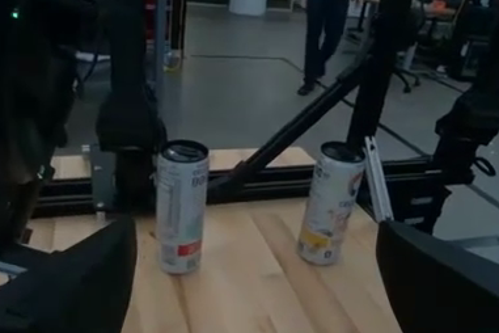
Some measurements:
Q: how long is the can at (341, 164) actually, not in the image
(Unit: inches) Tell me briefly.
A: close to 6.3 in
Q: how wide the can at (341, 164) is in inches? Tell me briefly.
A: Close to 2.1 in.
